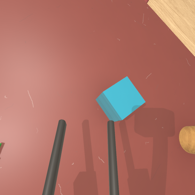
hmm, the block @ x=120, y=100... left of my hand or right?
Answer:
right
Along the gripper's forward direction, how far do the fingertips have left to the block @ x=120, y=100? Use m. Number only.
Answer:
0.036
